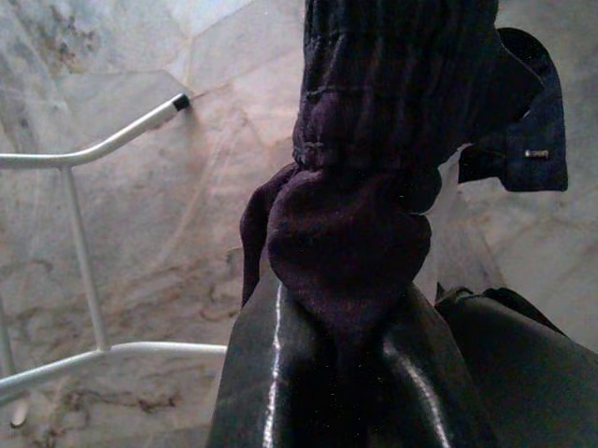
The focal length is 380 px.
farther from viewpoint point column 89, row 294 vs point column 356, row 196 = point column 89, row 294
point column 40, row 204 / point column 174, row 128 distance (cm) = 37.6
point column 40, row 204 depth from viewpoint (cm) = 84.6
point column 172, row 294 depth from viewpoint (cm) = 75.5
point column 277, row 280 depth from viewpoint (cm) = 6.7
